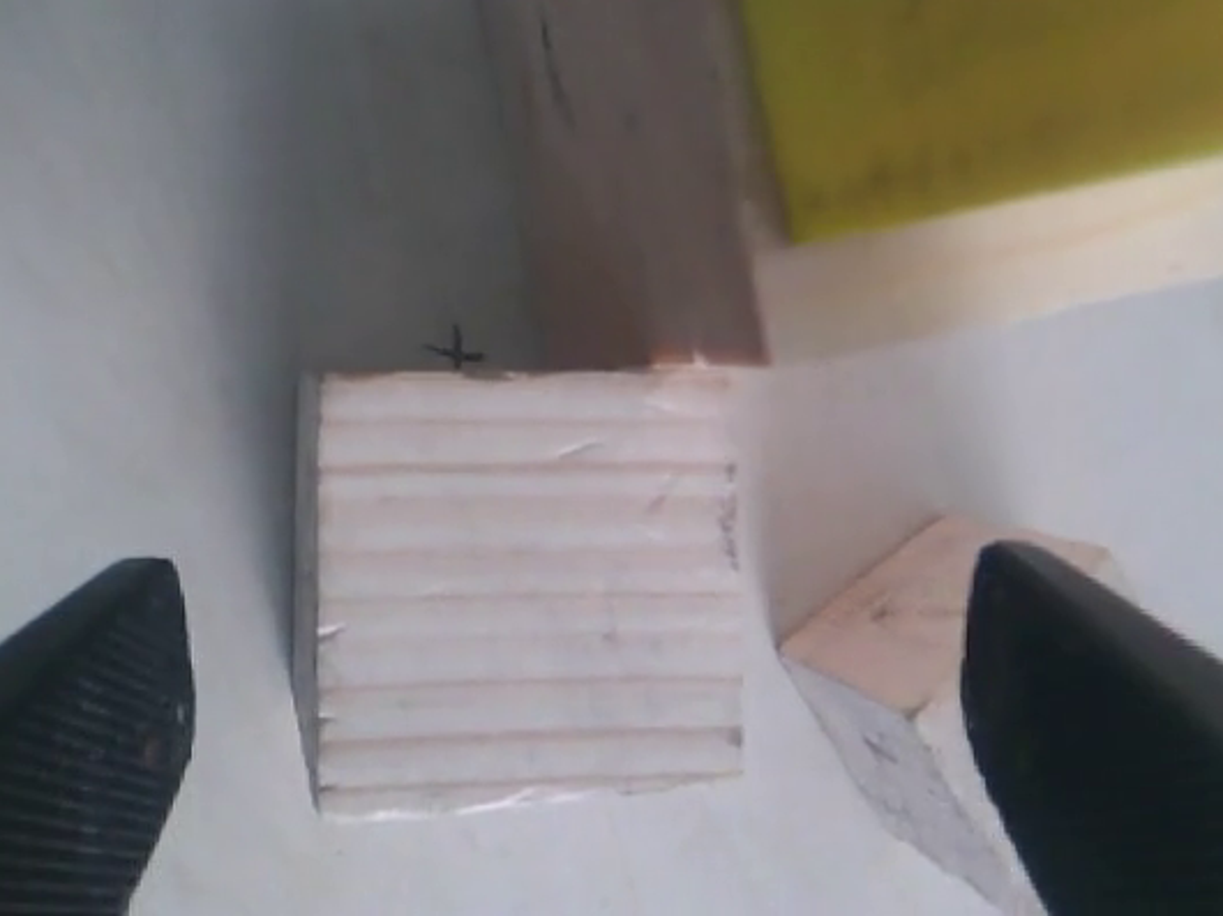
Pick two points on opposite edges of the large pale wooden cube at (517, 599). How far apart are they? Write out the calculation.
Actual size ≈ 4.7 cm
Edges: (514, 379), (521, 802)
Apparent size = sqrt((521 - 514)^2 + (802 - 379)^2) = 423 px
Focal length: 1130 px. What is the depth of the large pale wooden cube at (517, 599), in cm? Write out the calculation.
Depth = focal length * actual size / apparent size = 1130 * 4.7 / 423 = 12.6 cm
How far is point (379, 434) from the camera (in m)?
0.13
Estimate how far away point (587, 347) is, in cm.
16.4
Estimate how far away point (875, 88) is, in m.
0.09
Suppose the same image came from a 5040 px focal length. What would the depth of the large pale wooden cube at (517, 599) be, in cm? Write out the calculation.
Depth = focal length * actual size / apparent size = 5040 * 4.7 / 423 = 56.0 cm
